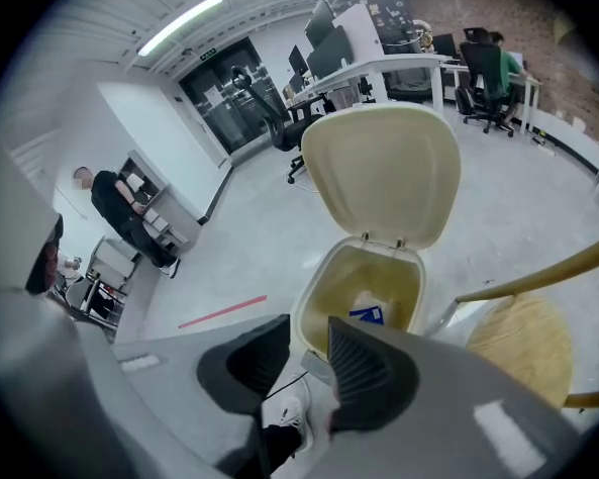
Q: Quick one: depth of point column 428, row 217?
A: 0.157m
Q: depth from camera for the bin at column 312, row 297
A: 0.292m
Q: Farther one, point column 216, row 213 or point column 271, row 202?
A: point column 216, row 213
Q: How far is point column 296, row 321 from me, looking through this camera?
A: 0.257m
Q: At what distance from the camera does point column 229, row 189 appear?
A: 2.402m
